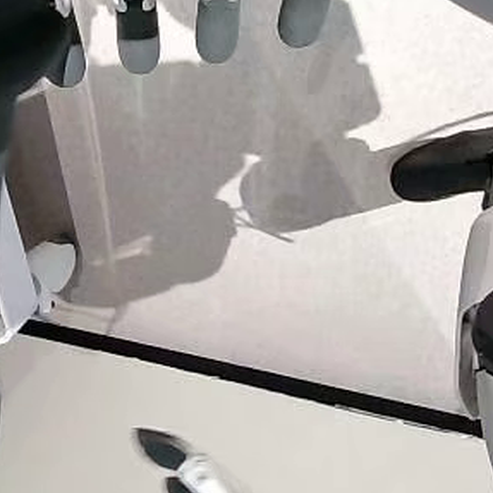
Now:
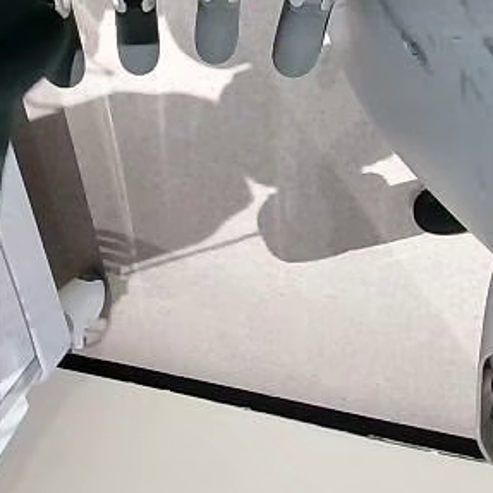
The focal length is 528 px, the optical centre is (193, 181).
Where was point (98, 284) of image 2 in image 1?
[69, 248]
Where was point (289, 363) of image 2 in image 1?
[260, 332]
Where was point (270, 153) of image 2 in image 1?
[248, 114]
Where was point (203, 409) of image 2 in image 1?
[172, 378]
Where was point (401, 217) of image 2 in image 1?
[377, 182]
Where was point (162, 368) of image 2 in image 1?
[130, 336]
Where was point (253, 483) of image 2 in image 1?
[220, 450]
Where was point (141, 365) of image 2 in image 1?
[109, 333]
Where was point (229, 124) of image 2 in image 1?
[207, 84]
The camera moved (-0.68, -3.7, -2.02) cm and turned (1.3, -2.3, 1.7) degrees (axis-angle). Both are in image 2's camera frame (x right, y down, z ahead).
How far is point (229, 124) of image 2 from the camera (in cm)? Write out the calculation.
In image 1: (207, 84)
Lens distortion: small
Without the rotation = (207, 84) rotated by (-1.3, 2.3, -1.7) degrees = (225, 95)
Parallax in y = 95 - 124 = -29 px
Pixels from centre = 95 - 181 = -86 px
Depth = (focal length × move down - pixels from centre × move ahead) / parallax = (528 × (-3.7) - (-86) × (-2.02)) / (-29) = (-1953.6 - 173.72) / (-29) = -2127.32 / (-29) = 73.4 cm
